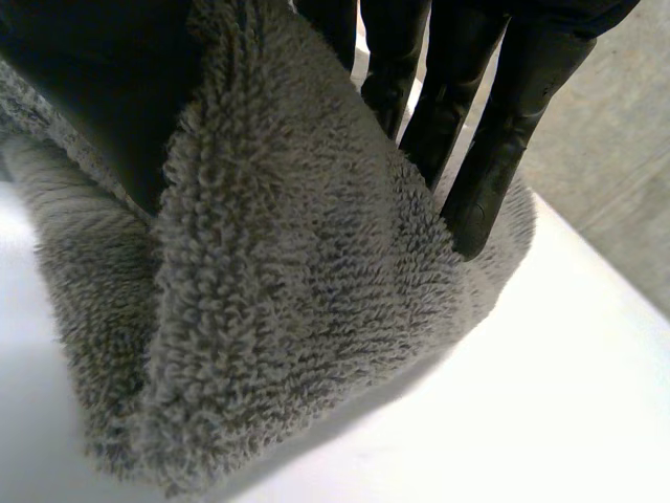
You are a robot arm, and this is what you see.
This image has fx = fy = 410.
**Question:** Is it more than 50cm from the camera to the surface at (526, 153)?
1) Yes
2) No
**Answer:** 1) Yes

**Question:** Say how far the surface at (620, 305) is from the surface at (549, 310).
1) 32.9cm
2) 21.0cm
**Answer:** 2) 21.0cm

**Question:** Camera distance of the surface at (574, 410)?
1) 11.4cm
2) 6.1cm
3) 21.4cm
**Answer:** 3) 21.4cm

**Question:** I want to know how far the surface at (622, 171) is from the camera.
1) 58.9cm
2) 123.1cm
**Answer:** 1) 58.9cm

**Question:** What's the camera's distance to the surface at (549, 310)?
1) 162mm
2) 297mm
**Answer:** 2) 297mm

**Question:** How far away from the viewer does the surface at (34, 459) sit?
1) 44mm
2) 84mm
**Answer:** 2) 84mm

